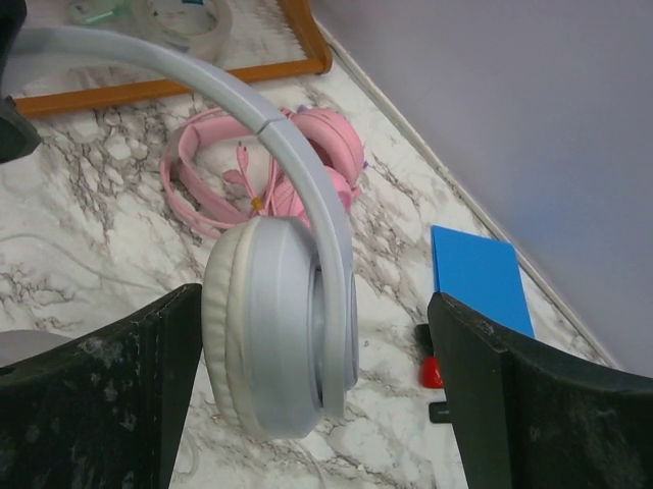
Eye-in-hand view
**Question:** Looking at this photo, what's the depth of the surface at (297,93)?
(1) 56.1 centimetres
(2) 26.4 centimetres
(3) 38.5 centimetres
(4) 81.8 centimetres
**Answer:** (1) 56.1 centimetres

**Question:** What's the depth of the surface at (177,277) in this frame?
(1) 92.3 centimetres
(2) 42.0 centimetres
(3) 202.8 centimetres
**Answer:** (2) 42.0 centimetres

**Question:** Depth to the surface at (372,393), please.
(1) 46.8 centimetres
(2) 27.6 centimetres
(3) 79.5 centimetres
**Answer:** (1) 46.8 centimetres

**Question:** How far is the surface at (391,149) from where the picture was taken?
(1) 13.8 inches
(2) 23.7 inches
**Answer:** (2) 23.7 inches

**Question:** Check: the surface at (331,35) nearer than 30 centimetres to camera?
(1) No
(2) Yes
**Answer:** (1) No

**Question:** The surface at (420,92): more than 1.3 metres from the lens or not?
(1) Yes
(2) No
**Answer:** (2) No

